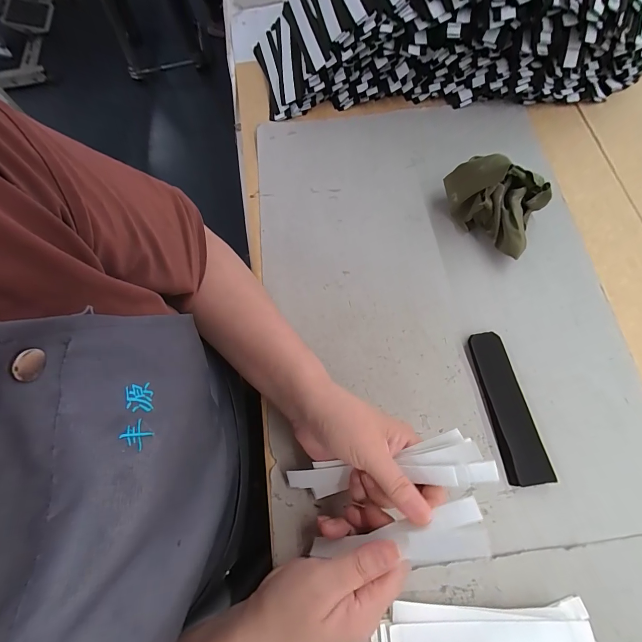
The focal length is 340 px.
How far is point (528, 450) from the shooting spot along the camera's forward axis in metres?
0.308

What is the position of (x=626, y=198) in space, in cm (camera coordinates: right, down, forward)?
(36.9, -14.8, 40.7)

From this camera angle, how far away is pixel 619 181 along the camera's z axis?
1.365 ft

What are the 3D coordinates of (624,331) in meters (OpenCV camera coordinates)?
(0.313, 0.011, 0.347)

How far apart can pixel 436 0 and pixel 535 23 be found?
11.7cm

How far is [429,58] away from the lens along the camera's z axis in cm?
43.6

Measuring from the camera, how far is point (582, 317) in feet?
1.162

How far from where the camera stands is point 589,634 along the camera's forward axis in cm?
25.5

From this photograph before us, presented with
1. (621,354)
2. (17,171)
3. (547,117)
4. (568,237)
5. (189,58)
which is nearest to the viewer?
(17,171)

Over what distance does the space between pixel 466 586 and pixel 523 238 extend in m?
0.331

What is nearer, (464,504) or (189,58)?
(464,504)

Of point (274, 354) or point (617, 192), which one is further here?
point (617, 192)

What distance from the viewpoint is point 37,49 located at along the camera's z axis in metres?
1.378

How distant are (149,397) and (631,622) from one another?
39.7 centimetres

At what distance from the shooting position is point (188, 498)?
22.3cm

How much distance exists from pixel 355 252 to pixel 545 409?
25.0 cm

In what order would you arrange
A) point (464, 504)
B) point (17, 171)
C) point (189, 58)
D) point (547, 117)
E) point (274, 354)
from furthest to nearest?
point (189, 58) → point (547, 117) → point (274, 354) → point (464, 504) → point (17, 171)

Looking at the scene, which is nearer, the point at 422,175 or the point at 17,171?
the point at 17,171

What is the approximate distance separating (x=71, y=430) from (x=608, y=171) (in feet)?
1.969

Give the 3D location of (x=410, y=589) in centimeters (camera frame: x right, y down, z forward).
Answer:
(7.3, 22.0, 27.5)

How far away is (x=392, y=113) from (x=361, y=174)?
0.118 meters

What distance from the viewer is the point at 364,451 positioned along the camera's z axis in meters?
0.248

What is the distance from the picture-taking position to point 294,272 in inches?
15.02
